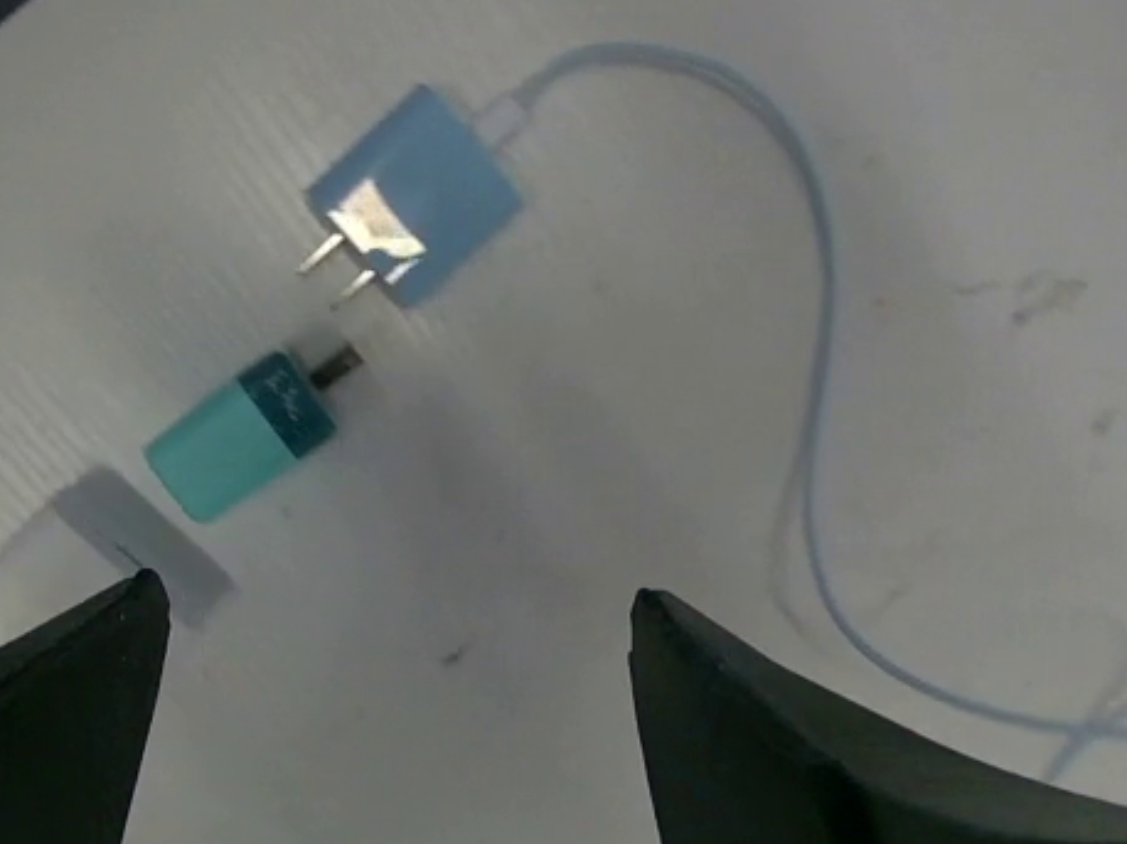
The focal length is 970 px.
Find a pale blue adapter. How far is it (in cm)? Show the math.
Position in the image: (414, 195)
Endpoints: (343, 157), (456, 270)
Size in pixels = sqrt((456 - 343)**2 + (270 - 157)**2) = 160 px
Actual size ~ 4.1 cm
Depth = focal length * actual size / size in pixels = 970 * 4.1 / 160 = 24.9 cm
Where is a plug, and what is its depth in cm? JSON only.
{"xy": [242, 441], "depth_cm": 24.3}
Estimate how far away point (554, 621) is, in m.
0.304
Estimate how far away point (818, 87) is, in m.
0.280
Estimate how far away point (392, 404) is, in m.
0.285
